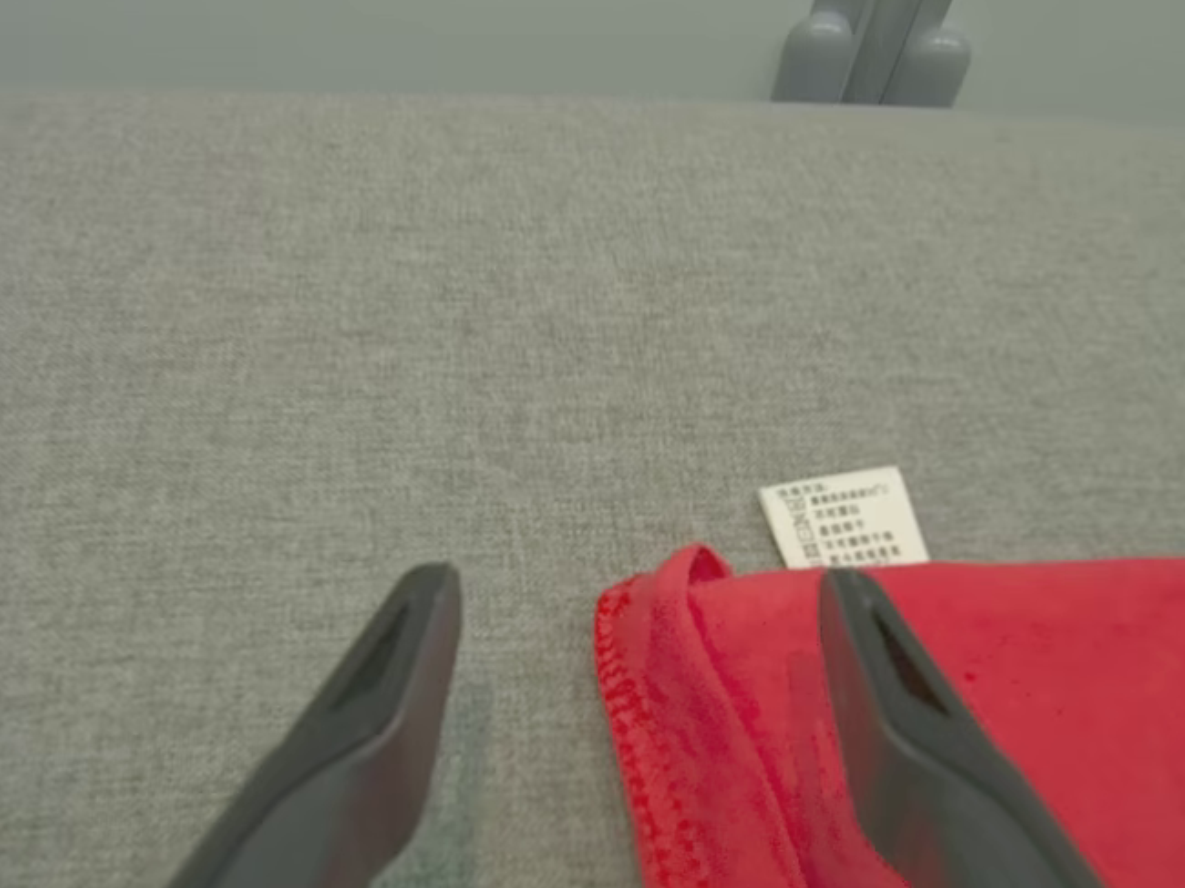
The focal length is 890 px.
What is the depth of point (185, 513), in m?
0.142
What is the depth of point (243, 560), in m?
0.139
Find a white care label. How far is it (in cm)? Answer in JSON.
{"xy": [844, 515], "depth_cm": 15.3}
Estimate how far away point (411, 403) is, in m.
0.158
